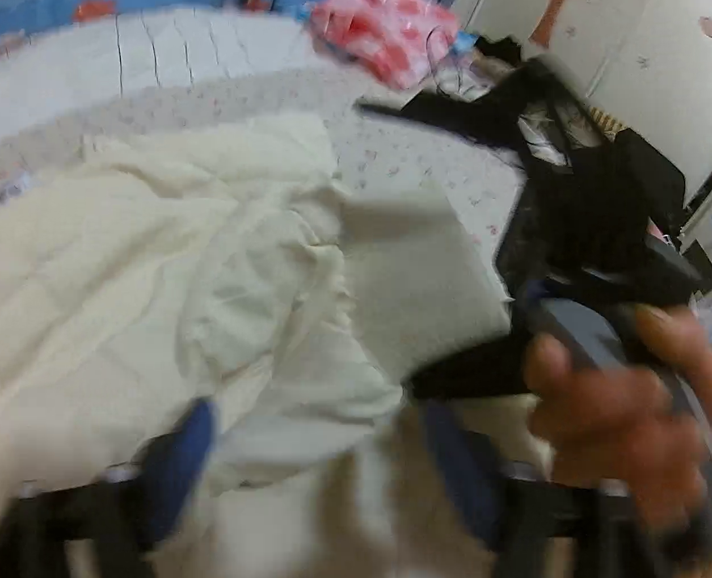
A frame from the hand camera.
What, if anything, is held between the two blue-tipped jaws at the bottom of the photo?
Nothing that can be seen
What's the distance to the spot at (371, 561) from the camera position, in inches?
About 5 in from the camera.
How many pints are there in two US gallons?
16 pints
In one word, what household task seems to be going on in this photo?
Folding
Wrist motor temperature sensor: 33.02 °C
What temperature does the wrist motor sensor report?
The wrist motor sensor reports 33.02 °C.
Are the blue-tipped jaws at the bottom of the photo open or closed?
Open
